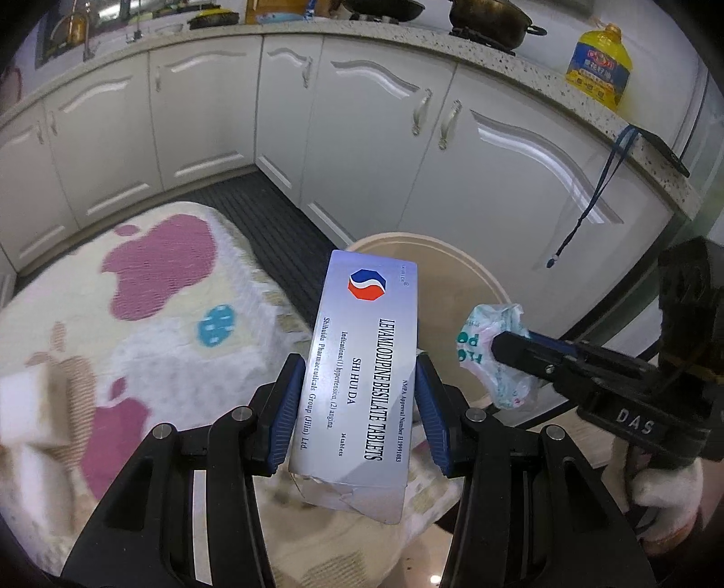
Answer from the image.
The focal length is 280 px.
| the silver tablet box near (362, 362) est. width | 0.045 m |
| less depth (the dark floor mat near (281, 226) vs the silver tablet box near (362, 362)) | the silver tablet box |
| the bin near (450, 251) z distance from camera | 0.410 m |
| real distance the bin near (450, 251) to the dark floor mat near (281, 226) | 0.761 m |
